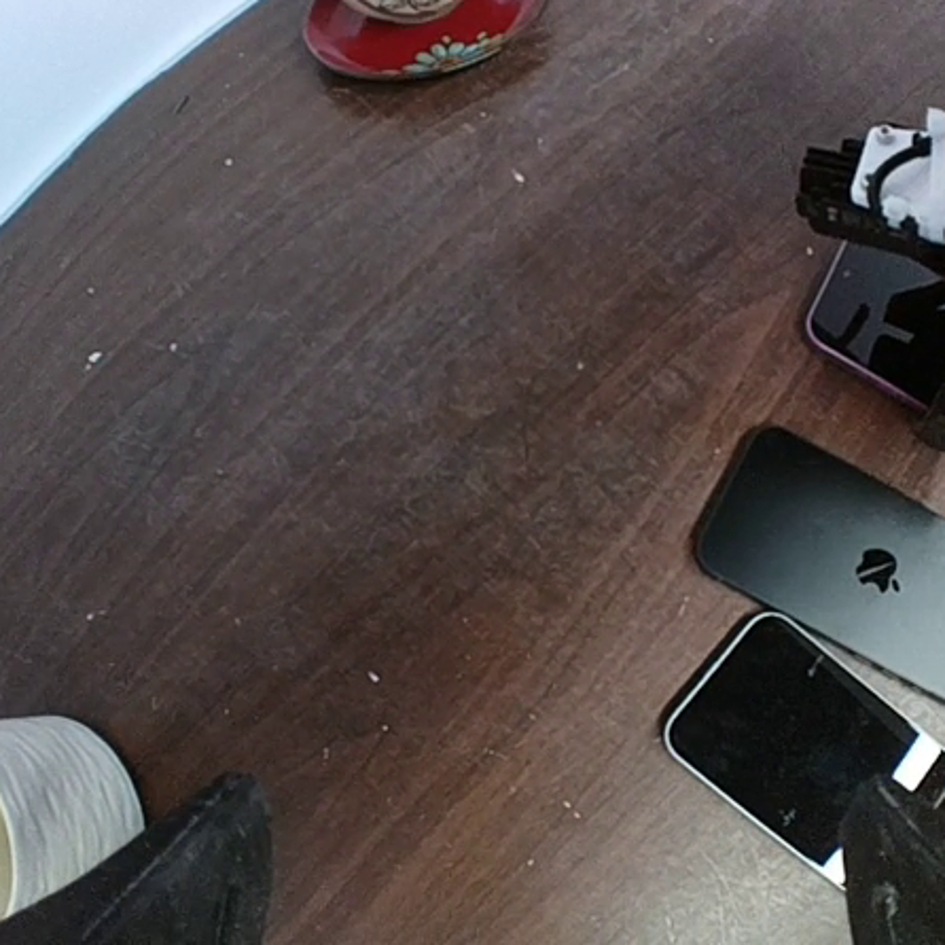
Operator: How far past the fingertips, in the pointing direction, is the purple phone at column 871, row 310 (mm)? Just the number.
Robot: 250
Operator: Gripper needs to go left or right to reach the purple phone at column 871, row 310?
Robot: right
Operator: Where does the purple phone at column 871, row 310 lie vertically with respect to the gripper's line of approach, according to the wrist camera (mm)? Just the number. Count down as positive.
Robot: -23
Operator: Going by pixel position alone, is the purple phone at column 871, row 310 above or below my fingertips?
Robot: above
